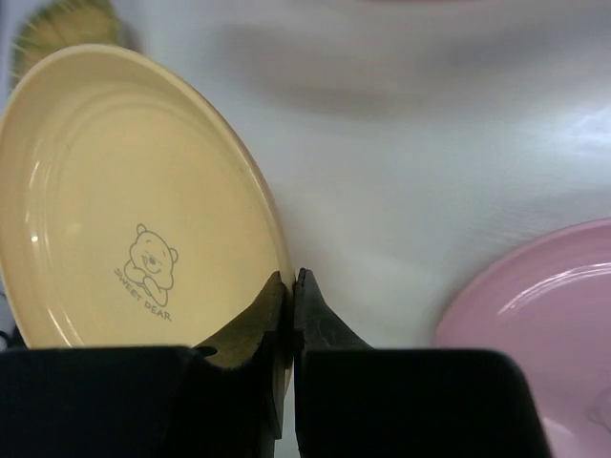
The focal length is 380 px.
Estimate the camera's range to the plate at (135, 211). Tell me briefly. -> Close to 17.9 cm.
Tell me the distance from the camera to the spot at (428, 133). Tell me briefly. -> 22.6 cm.
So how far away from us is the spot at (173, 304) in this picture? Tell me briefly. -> Approximately 18.3 cm.
